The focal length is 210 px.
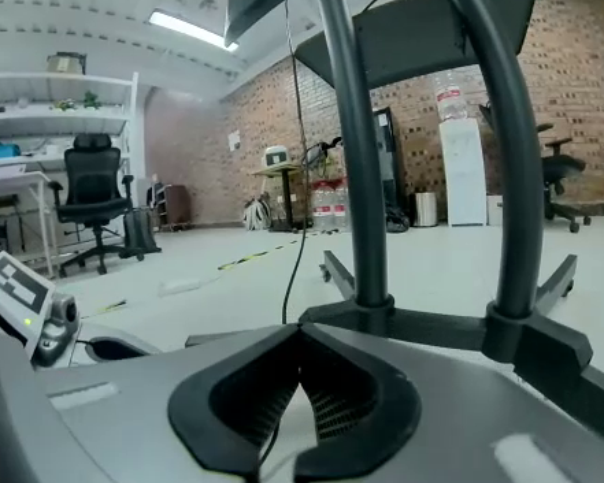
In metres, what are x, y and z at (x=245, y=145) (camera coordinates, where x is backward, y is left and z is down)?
(-3.037, 0.911, -1.544)

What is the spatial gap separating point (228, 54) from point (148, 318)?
389.4 cm

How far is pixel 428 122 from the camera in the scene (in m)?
1.58

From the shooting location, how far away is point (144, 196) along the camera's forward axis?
5.52 metres

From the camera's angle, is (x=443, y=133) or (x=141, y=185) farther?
(x=141, y=185)

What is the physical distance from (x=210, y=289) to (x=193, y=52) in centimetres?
363.8

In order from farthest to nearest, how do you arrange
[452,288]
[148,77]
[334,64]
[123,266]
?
[148,77] > [123,266] > [452,288] > [334,64]

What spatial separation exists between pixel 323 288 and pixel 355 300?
15.66 inches

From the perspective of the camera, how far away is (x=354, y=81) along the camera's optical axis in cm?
23.7

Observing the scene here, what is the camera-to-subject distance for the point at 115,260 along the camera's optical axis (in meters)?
1.47

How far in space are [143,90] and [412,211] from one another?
780.4 cm

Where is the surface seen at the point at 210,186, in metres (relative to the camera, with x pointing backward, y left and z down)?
(-3.838, 1.859, -1.091)

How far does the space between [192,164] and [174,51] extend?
240.7 cm

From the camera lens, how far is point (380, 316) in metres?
0.28

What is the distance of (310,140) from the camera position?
238.3cm

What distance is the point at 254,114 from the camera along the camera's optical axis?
110.47 inches

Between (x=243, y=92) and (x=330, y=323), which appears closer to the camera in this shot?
(x=330, y=323)

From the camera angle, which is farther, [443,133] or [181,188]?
[181,188]

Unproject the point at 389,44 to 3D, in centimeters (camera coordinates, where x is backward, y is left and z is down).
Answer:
(-29.0, -18.1, -39.4)

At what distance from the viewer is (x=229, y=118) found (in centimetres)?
313.8

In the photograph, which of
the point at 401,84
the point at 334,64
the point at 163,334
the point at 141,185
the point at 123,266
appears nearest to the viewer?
the point at 334,64

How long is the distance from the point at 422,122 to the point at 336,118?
3.146ft

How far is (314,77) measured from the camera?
6.942ft
